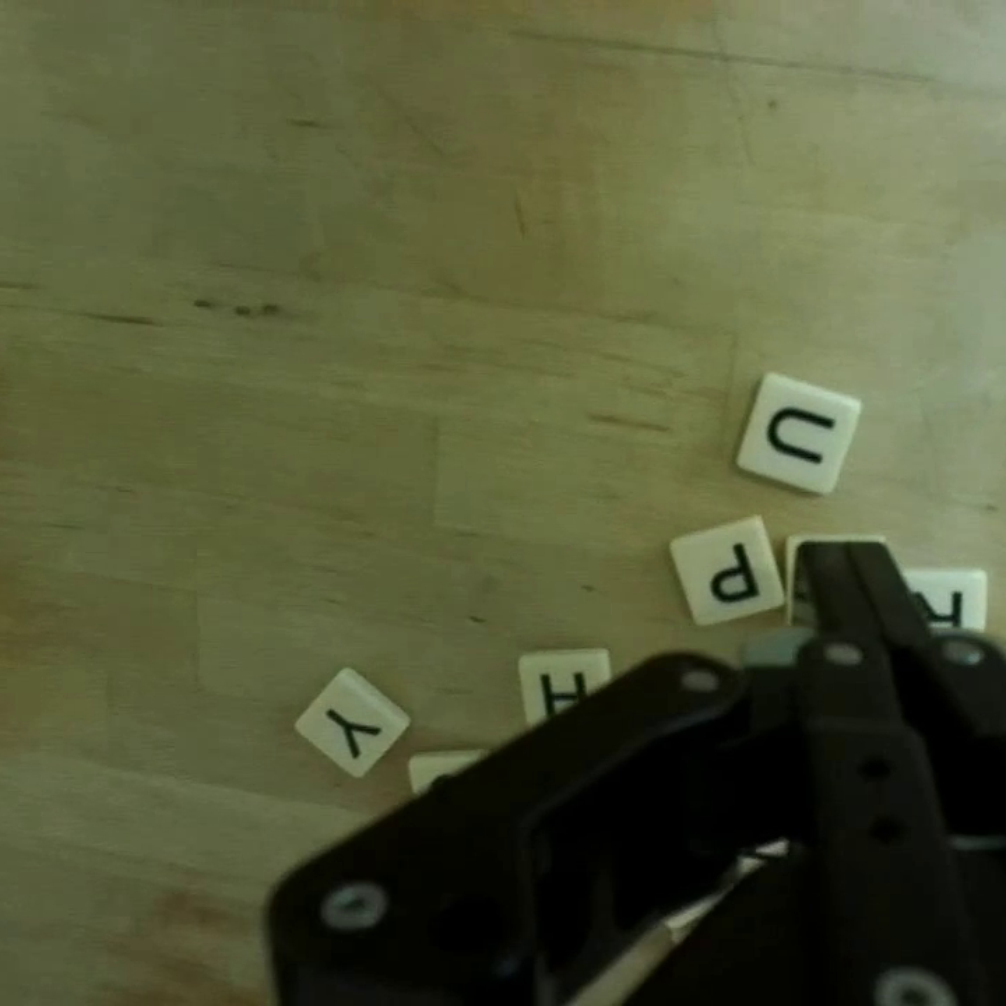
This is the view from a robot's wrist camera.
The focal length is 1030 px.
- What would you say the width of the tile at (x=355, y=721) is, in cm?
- 2 cm
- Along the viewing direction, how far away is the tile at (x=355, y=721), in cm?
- 22 cm
